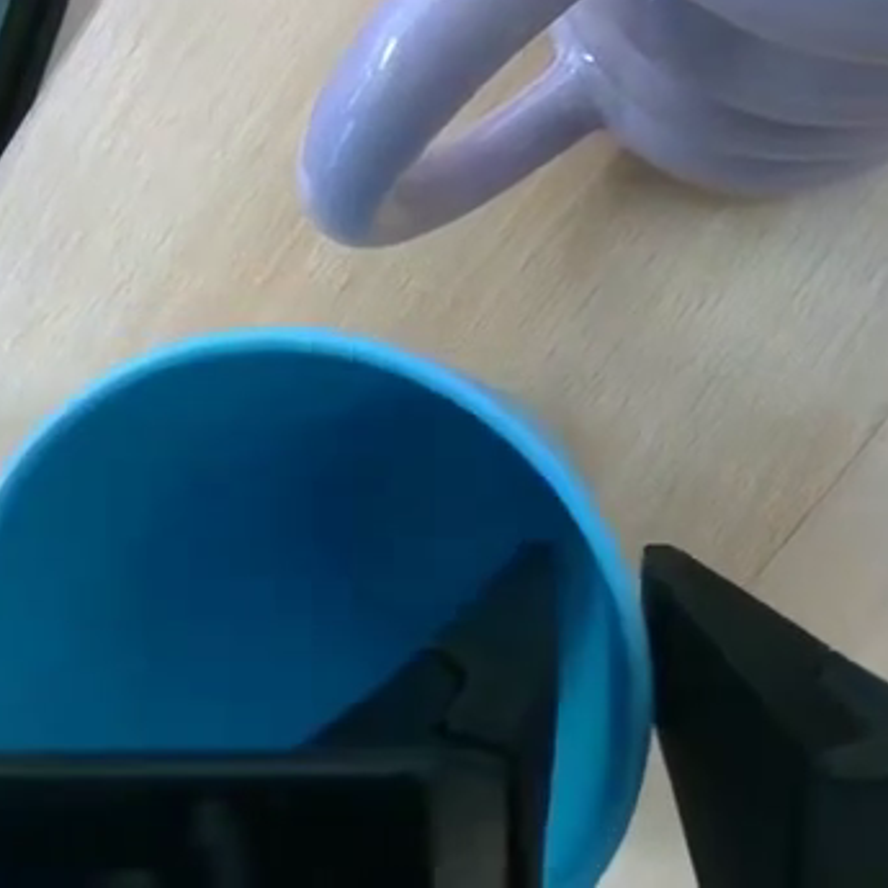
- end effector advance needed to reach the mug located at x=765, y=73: 3 centimetres
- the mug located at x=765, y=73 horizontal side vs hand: Right
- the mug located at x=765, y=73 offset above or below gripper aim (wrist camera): Up 6 centimetres
